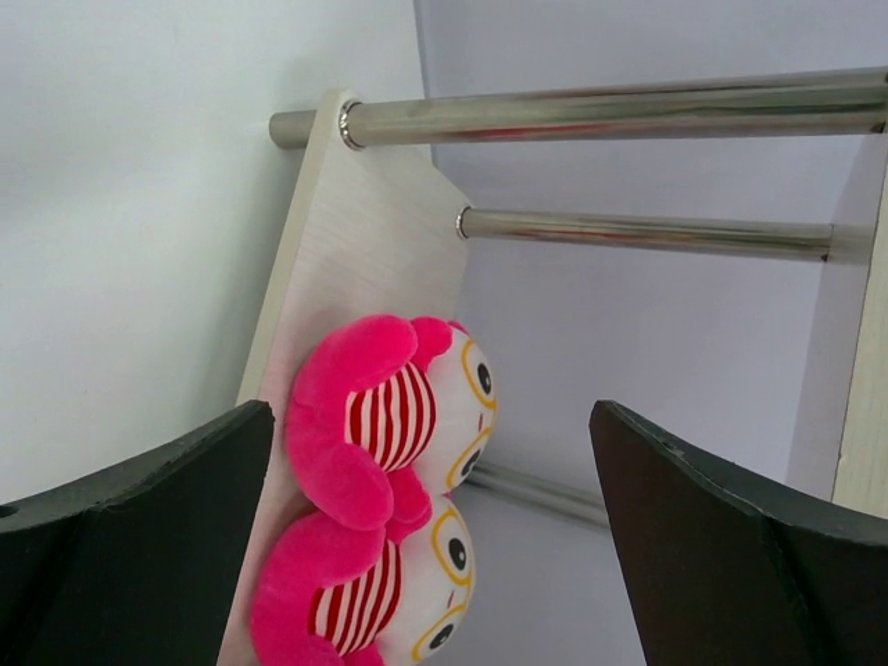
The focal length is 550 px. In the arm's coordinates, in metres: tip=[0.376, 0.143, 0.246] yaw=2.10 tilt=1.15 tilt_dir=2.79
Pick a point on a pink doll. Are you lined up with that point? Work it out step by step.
Pink doll: at (393, 398)
Where the gripper would land if it went straight down: (18, 318)
Error right in the picture ≈ 0.131 m
Error up in the picture ≈ -0.059 m
Picture right, in the arm's axes = (cos(yaw), sin(yaw)) = (cos(2.10), sin(2.10)) = (-0.505, 0.863)
Picture up, in the arm's axes = (-sin(yaw), cos(yaw)) = (-0.863, -0.505)
Move = error right × picture right + error up × picture up = 0.131 × (-0.505, 0.863) + (-0.059) × (-0.863, -0.505) = (-0.015, 0.143) m
Target = tip + move = (0.376, 0.143) + (-0.015, 0.143) = (0.361, 0.286) m
Distance to move = √((-0.015)² + 0.143²) = 0.144 m
Lined up (within 0.02 m)? 0.144 ≥ 0.02, so no
